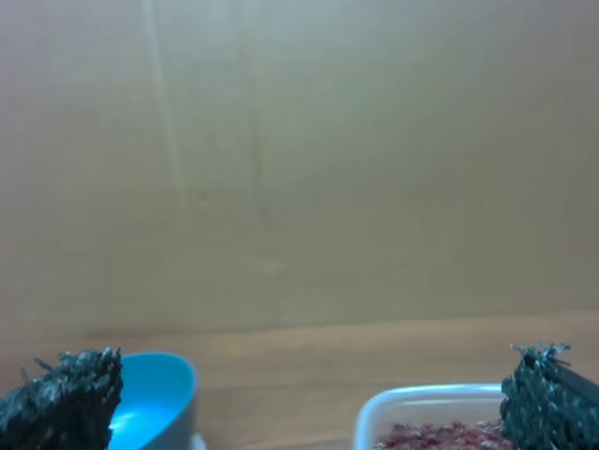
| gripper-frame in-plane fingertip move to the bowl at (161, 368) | left: 0.165m, then down: 0.237m |
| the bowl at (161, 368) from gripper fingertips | 0.377m |
